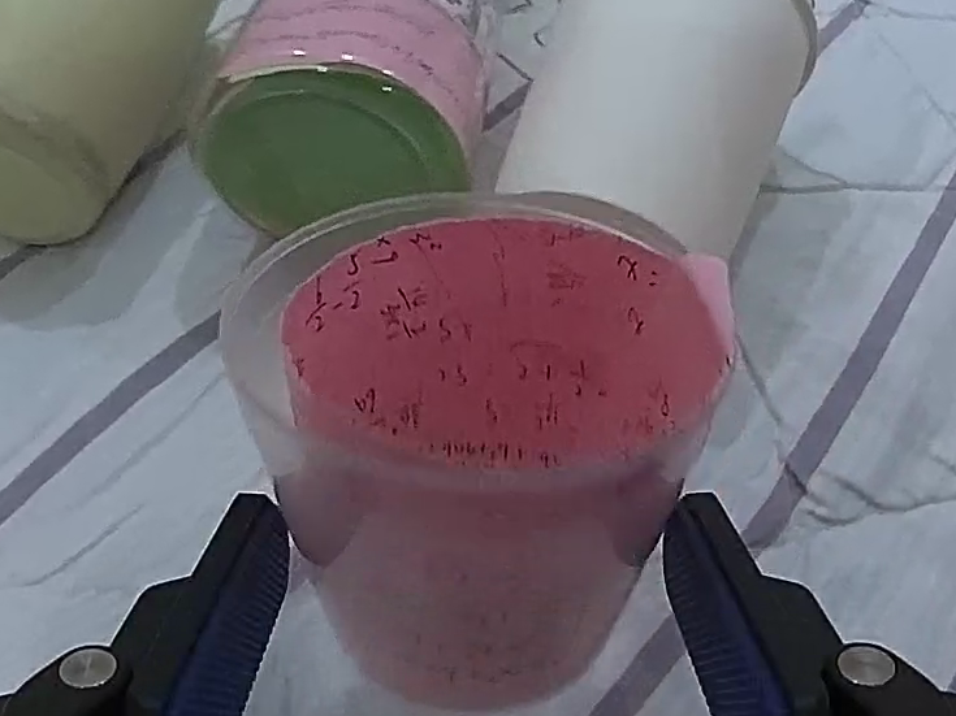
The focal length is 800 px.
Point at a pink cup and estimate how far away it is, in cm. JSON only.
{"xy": [563, 372], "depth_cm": 11.3}
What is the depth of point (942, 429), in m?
0.166
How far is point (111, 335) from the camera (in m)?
0.187
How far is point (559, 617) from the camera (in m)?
0.105
